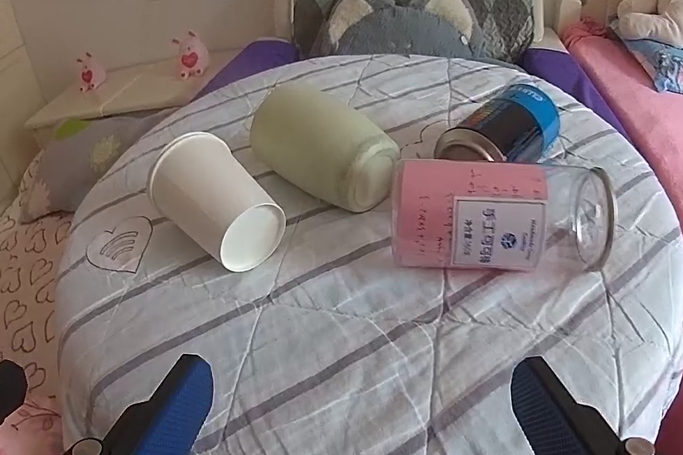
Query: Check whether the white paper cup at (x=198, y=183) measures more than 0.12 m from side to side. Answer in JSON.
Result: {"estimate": false}
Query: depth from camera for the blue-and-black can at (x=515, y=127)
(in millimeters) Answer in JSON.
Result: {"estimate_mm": 296}
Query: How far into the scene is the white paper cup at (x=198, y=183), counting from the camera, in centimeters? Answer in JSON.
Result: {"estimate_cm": 27.1}
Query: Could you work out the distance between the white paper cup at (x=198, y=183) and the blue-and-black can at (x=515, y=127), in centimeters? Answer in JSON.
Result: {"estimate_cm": 22.9}
